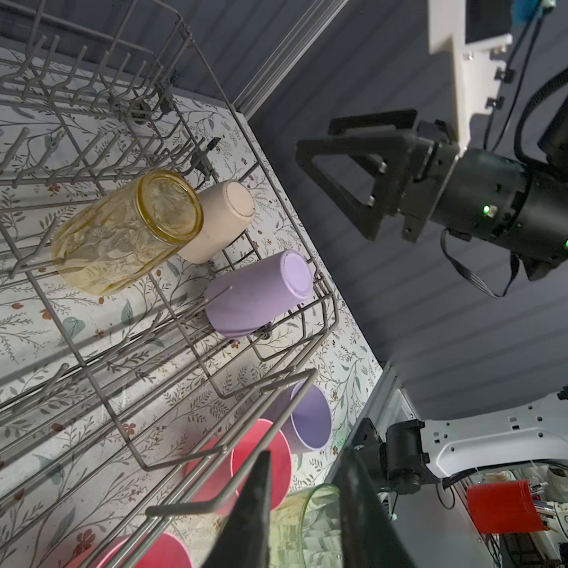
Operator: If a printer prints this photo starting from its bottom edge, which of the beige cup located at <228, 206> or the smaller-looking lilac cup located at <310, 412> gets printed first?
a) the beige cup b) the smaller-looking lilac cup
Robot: b
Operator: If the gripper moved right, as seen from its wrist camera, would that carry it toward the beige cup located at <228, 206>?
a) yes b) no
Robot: b
